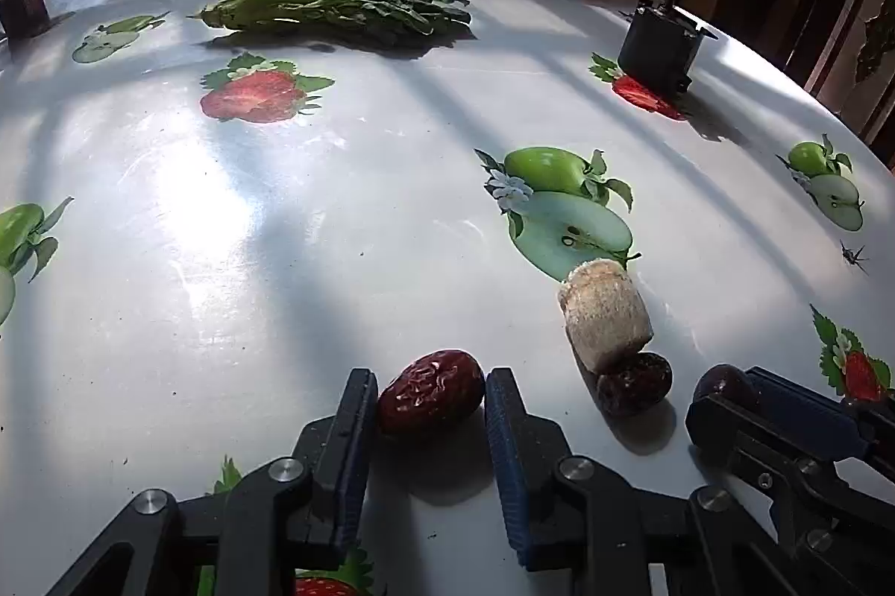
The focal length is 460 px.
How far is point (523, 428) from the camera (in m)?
0.092
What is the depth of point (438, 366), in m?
0.119
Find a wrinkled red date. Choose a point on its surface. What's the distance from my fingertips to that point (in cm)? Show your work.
Where the fingertips would meet: at (430, 380), depth ≈ 13.1 cm
Wrinkled red date: at (435, 392), depth ≈ 11.4 cm
Forward = object depth − fingertip depth = 11.4 − 13.1 = -1.7 cm
Right of the fingertips ≈ 0.1 cm
Down from the fingertips ≈ -0.1 cm
Distance = √(forward² + right² + down²) = √((-1.7)² + 0.1² + (-0.1)²) = 1.7 cm
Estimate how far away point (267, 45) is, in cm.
26.8
